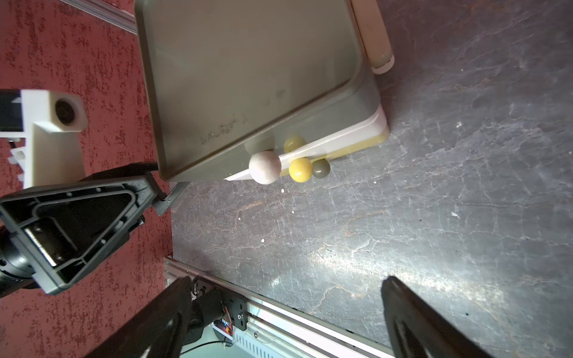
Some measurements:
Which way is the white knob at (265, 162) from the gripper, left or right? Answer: left
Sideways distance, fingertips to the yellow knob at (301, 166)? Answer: right 0.8 inches
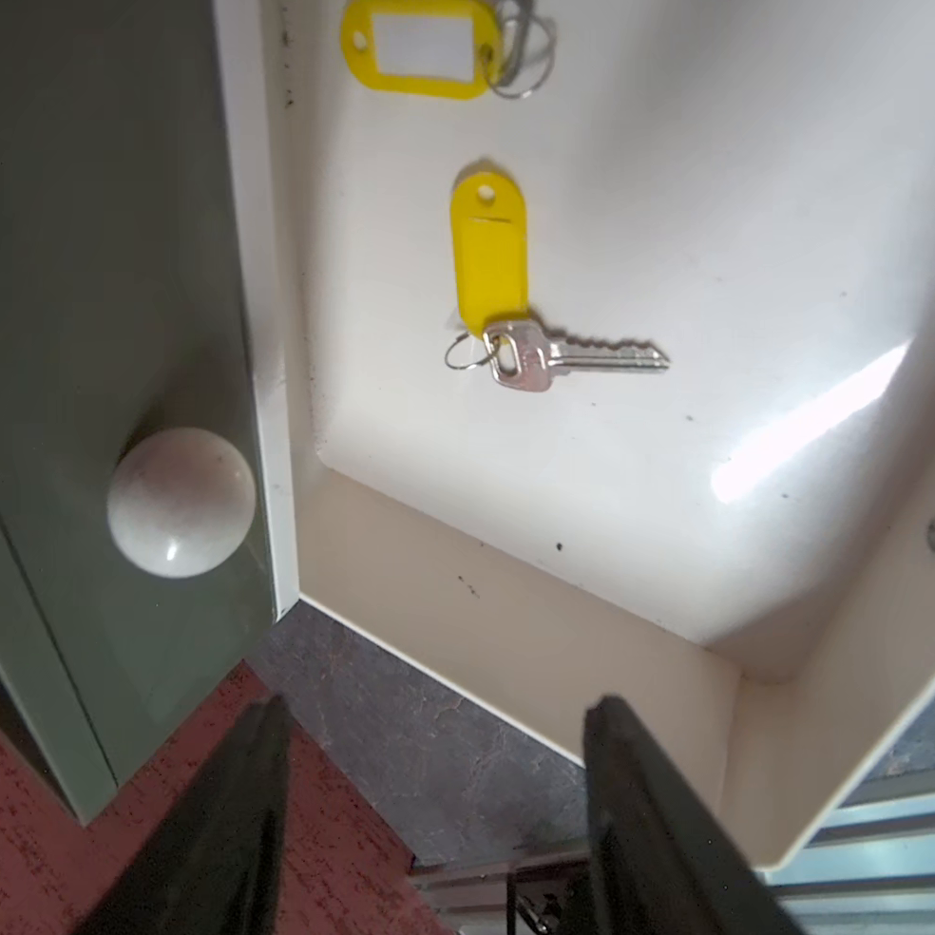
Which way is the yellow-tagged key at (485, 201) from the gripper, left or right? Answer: right
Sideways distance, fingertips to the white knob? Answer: left 1.9 inches
